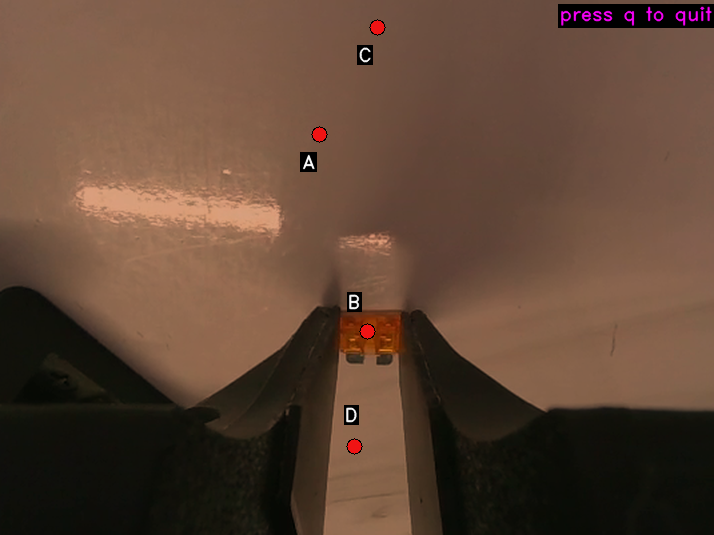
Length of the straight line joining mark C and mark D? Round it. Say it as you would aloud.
Fifteen centimetres.

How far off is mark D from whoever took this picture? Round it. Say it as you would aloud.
Twenty centimetres.

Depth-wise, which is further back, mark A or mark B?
Mark B.

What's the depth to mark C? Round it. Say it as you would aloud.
Ten centimetres.

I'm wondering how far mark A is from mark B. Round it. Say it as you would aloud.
Six centimetres.

